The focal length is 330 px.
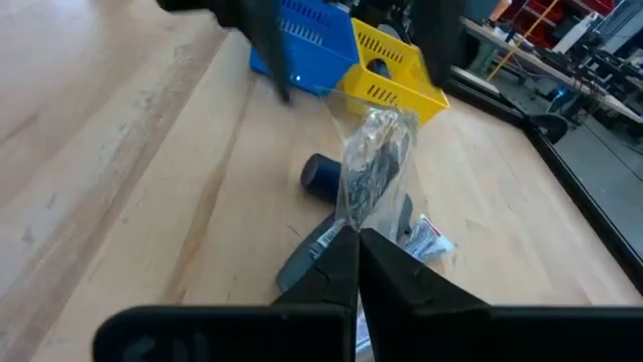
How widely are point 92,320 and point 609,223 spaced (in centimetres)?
56.0

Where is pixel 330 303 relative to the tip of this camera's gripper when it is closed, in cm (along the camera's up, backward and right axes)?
(-0.3, 5.0, -1.0)

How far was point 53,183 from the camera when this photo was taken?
177mm

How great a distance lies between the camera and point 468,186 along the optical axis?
376 millimetres

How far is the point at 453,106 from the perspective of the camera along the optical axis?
1.768 feet

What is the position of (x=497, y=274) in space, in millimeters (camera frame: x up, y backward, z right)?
(-82, -291, 154)

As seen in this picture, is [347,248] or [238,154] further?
[238,154]

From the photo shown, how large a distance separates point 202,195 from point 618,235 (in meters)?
0.506

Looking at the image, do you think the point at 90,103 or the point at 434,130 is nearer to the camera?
the point at 90,103

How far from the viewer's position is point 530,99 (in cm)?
372.7

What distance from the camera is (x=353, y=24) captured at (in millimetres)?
393

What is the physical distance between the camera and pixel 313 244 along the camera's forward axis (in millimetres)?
191

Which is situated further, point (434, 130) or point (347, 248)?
point (434, 130)

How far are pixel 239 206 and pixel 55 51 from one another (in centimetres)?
18.3

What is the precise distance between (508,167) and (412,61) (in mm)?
202

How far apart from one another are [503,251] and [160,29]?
1.309 ft

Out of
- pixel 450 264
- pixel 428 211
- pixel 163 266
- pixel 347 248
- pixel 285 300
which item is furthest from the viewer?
pixel 428 211

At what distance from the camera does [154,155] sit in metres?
0.218

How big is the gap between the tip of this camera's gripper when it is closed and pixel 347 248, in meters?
0.023

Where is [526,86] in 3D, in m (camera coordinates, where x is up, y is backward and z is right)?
(1.158, -4.003, 2.478)

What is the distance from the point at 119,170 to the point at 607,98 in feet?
8.840

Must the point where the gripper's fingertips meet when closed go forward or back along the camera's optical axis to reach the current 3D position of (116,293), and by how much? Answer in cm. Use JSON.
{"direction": "forward", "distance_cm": 4.6}

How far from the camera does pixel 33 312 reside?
0.138m

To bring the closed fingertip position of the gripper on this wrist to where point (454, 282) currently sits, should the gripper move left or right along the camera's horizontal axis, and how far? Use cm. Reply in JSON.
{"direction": "right", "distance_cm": 9.3}

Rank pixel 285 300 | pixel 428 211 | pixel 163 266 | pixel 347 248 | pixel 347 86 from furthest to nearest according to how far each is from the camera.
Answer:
pixel 347 86, pixel 428 211, pixel 163 266, pixel 347 248, pixel 285 300

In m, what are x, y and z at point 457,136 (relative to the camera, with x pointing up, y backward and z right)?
(0.063, -0.460, 0.186)

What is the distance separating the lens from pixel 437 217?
1.015ft
